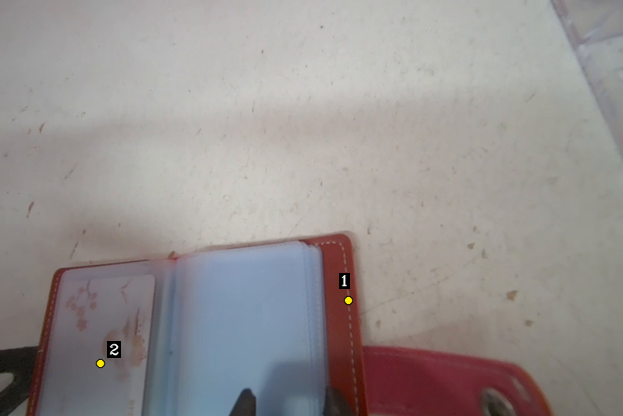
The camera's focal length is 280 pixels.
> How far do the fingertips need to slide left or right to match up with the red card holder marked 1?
2.5 centimetres to the right
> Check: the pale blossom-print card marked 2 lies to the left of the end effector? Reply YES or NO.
YES
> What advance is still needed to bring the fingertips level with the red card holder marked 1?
2.2 centimetres
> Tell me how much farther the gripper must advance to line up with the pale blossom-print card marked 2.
3.0 centimetres
